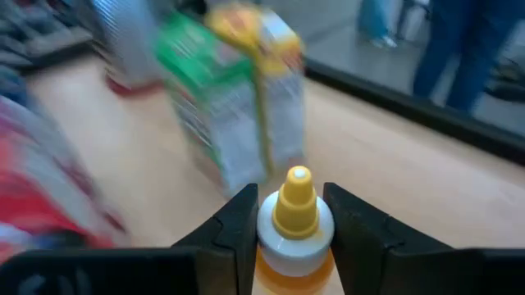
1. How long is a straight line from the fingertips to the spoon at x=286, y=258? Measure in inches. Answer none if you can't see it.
none
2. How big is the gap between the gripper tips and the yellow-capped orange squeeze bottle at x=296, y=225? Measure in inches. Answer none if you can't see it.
1.1 in.
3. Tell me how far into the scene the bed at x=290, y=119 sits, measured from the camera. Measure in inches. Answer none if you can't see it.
none
